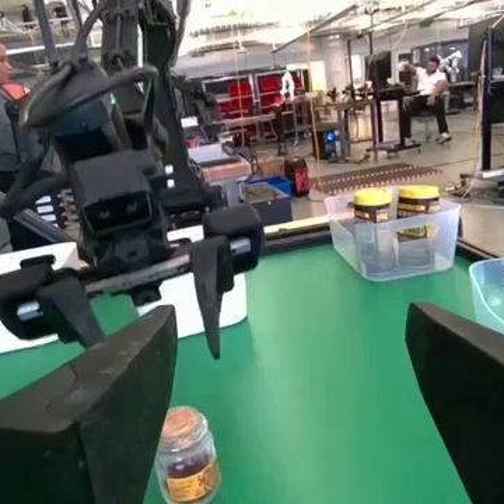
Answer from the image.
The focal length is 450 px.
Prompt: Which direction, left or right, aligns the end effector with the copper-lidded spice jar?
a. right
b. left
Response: b.

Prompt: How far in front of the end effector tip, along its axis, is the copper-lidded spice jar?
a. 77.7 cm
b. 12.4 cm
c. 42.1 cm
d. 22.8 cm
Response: b.

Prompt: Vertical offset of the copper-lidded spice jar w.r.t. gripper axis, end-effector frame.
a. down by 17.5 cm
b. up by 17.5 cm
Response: a.

